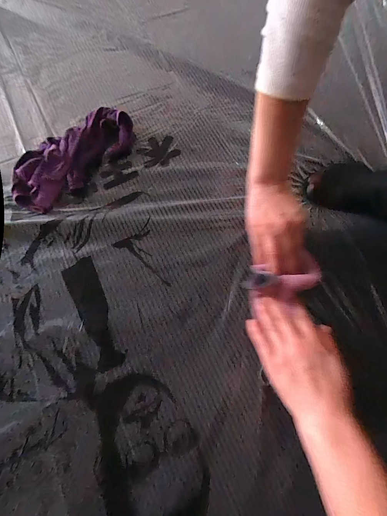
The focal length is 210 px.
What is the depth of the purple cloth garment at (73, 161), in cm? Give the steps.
Opposite edges: (12, 197), (133, 126)
Real size ≈ 25.0 cm
Apparent size = √((133 − 12)² + (197 − 126)²) = 140 px
Depth = focal length × real size / apparent size = 210 × 25.0 / 140 = 37.5 cm
